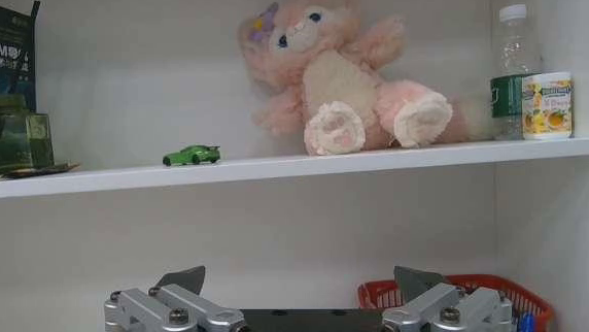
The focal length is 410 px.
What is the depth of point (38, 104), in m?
0.69
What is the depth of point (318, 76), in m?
0.57
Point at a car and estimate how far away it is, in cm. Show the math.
Location: (193, 156)
Endpoints: (163, 157), (220, 153)
Size in the image = √((220 − 163)² + (157 − 153)²) = 57 px
True size ≈ 7.8 cm
Depth = focal length × true size ÷ size in the image = 410 × 7.8 ÷ 57 = 56.1 cm
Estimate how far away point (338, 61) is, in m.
0.57
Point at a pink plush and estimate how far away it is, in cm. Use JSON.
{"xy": [335, 73], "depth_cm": 56.4}
